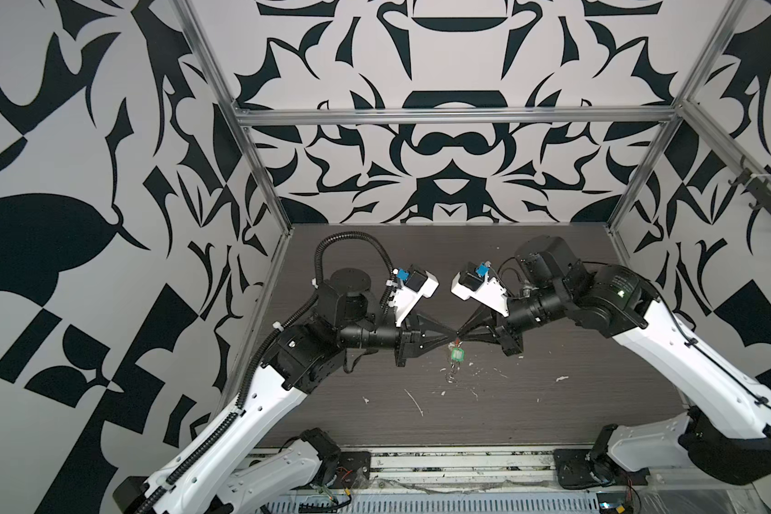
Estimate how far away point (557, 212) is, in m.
1.25
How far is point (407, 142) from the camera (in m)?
1.04
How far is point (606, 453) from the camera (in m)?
0.64
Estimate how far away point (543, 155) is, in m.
1.07
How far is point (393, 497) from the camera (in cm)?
71.8
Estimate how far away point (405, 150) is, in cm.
106.5
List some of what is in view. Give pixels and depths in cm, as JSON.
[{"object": "aluminium base rail", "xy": [395, 469], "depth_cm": 76.3}, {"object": "white slotted cable duct", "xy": [418, 504], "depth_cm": 71.3}]
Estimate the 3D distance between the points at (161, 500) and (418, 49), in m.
0.93
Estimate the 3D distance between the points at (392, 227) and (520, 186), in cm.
46.4
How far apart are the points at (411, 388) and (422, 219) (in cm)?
61.3
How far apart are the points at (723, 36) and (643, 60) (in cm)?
15.8
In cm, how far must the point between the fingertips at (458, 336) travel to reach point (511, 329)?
10.1
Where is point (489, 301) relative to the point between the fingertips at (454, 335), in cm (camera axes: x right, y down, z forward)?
4.8, -6.5, -6.7
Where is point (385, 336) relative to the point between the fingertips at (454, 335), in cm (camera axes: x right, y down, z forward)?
-10.8, -1.1, -5.4
